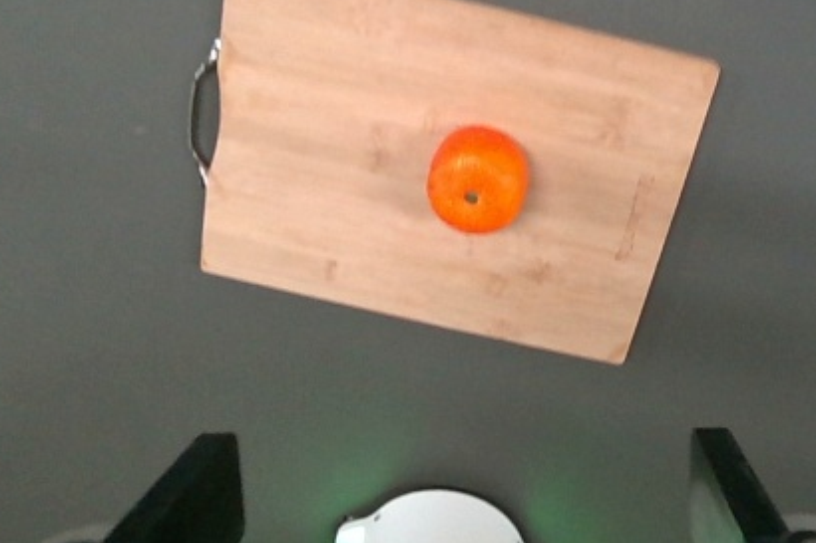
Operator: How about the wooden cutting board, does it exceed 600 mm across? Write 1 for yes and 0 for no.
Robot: 0
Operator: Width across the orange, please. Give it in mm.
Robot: 61 mm
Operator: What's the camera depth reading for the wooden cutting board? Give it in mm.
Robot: 526 mm
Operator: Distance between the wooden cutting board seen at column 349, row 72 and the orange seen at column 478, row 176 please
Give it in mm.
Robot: 121 mm
